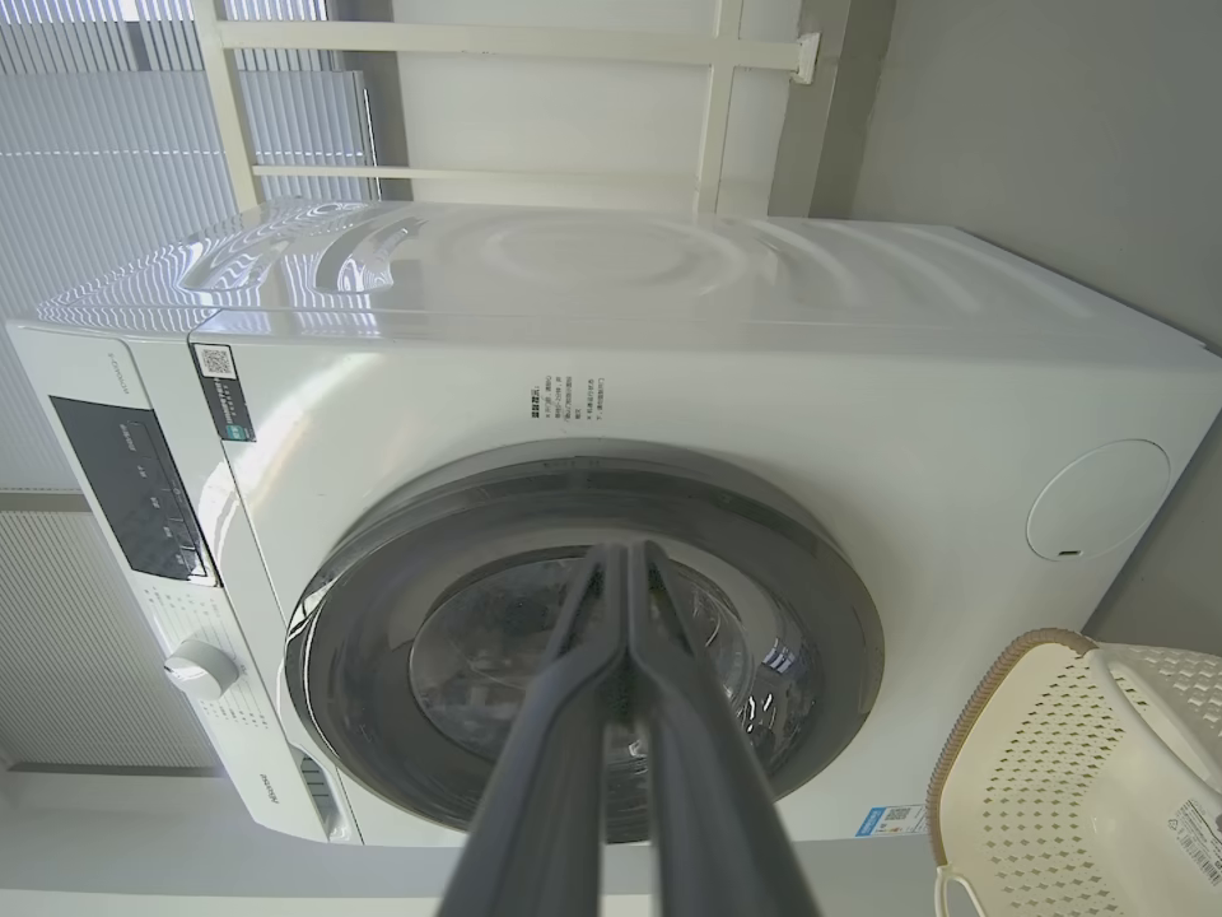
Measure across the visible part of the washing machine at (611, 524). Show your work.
True size: about 75.8 cm
Edge pixels: (101, 524), (1147, 524)
Size in pixels = 1147 - 101 = 1046 px
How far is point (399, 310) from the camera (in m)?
0.388
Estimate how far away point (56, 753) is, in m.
1.575
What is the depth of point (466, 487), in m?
0.370
